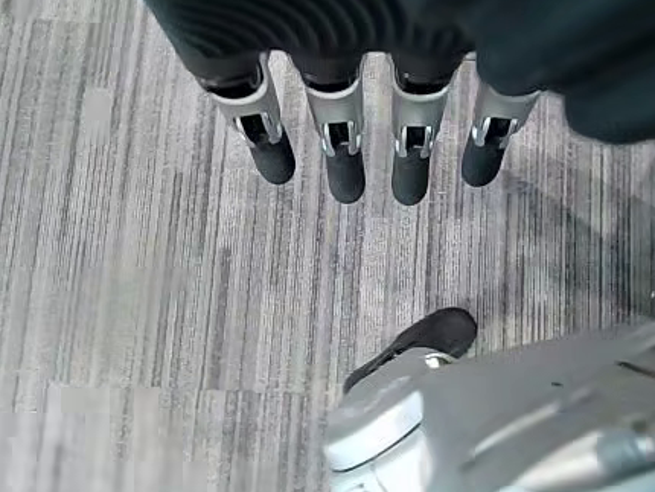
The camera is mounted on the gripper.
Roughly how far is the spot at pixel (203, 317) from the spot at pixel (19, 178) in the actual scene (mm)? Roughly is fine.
270 millimeters
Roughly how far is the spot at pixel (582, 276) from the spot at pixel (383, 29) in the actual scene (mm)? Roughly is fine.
566 millimeters
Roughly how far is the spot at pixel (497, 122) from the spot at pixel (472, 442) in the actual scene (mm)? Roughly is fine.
92 millimeters
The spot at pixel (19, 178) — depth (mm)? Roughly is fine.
615 millimeters
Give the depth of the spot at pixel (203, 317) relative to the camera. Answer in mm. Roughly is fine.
578 millimeters
